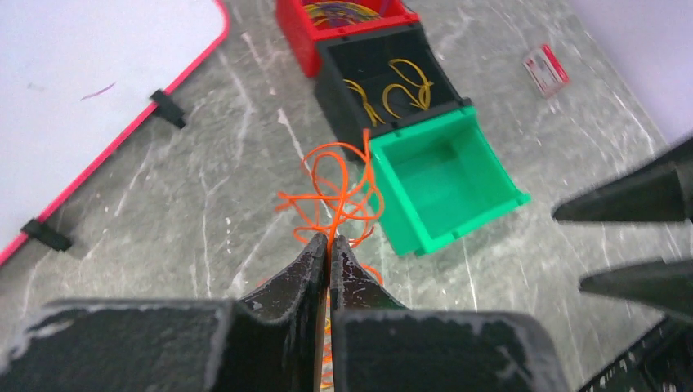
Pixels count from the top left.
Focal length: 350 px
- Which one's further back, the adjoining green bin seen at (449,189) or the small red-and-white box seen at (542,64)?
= small red-and-white box
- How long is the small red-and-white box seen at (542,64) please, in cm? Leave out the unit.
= 7.3
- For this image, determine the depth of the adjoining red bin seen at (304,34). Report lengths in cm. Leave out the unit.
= 38.6
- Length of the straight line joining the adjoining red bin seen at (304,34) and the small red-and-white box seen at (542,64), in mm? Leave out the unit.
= 374
